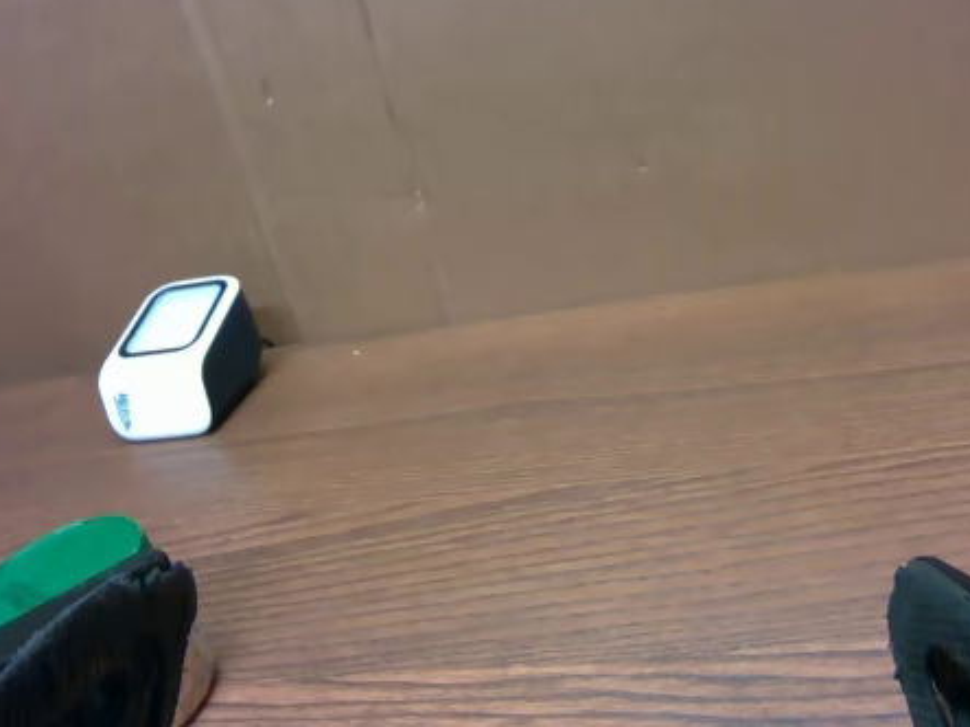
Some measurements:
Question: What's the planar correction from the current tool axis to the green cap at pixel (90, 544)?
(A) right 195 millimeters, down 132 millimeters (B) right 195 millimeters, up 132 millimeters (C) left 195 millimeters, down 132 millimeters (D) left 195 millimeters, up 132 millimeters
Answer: C

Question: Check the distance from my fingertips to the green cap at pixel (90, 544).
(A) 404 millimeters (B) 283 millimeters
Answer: B

